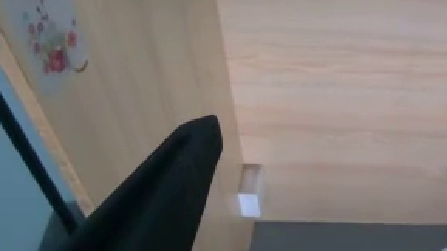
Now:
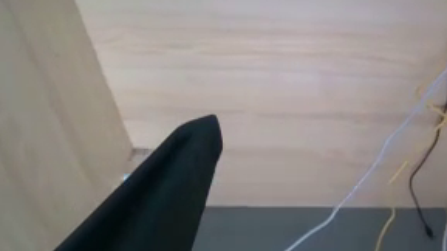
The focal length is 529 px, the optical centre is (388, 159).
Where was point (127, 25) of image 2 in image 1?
[267, 43]
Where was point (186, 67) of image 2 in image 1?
[317, 86]
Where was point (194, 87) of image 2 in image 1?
[320, 106]
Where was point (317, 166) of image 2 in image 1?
[426, 184]
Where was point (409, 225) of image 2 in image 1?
out of view
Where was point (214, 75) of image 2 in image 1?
[343, 93]
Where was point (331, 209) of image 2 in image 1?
[431, 227]
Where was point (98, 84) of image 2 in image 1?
[229, 103]
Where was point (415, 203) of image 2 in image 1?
out of view
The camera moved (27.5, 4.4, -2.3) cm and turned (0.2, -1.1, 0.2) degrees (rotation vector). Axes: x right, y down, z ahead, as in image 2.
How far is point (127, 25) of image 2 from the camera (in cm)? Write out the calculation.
Same point in image 1: (267, 43)
Lens distortion: small
With the camera's turn undone = (267, 43) rotated by (-0.2, 1.1, -0.2) degrees = (277, 46)
Disparity in x = 277 - 127 = 150 px
Pixels from centre = 277 - 388 = -111 px
Depth = (focal length · move right - pixels from centre · move ahead) / disparity = (529 · 27.5 - (-111) · (-2.3)) / 150 = (14547.5 - 255.3) / 150 = 14292.2 / 150 = 95.3 cm
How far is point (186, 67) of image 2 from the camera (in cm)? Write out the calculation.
Same point in image 1: (317, 86)
Lens distortion: small
With the camera's turn undone = (317, 86) rotated by (-0.2, 1.1, -0.2) degrees = (327, 88)
Disparity in x = 327 - 186 = 141 px
Pixels from centre = 327 - 388 = -61 px
Depth = (focal length · move right - pixels from centre · move ahead) / disparity = (529 · 27.5 - (-61) · (-2.3)) / 141 = (14547.5 - 140.3) / 141 = 14407.2 / 141 = 102.2 cm
